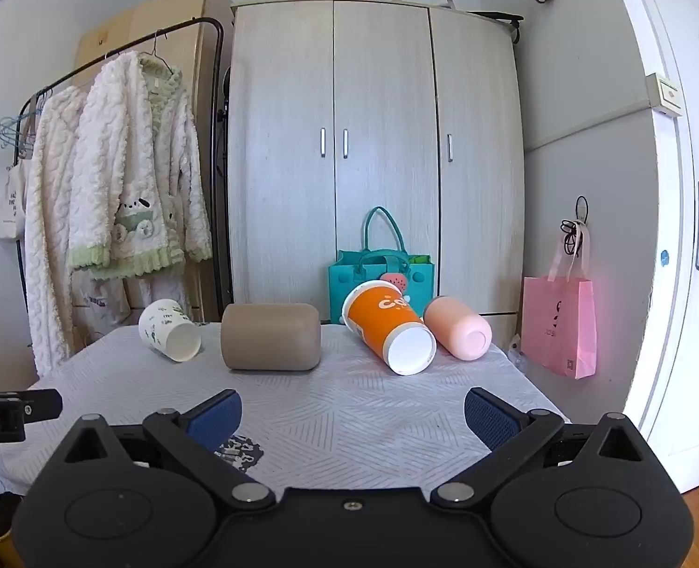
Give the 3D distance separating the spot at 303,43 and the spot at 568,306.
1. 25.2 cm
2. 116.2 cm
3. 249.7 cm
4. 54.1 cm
2

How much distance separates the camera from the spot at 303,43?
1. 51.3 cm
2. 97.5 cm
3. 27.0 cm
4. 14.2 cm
2

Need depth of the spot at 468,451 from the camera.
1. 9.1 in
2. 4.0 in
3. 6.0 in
1

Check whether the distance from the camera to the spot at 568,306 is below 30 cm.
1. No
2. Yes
1

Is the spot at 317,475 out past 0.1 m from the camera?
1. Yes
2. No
1

